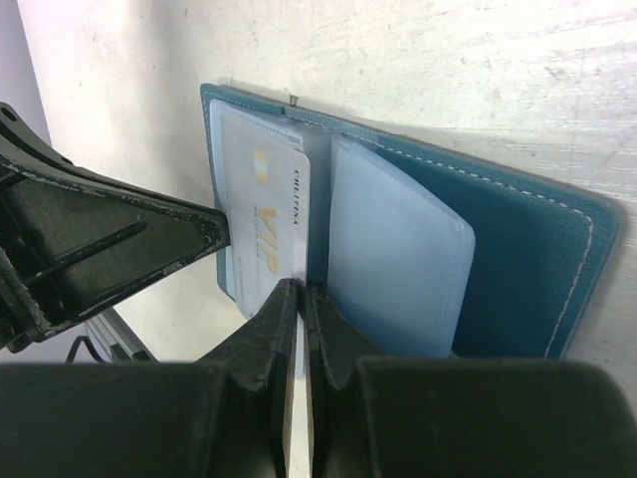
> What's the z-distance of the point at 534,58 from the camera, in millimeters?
about 86 millimeters
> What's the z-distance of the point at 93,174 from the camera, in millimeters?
about 184 millimeters
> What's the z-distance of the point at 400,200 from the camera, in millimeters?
about 107 millimeters
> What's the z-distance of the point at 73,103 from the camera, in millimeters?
about 399 millimeters
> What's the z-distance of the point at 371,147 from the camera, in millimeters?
about 123 millimeters
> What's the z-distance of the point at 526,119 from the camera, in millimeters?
about 90 millimeters
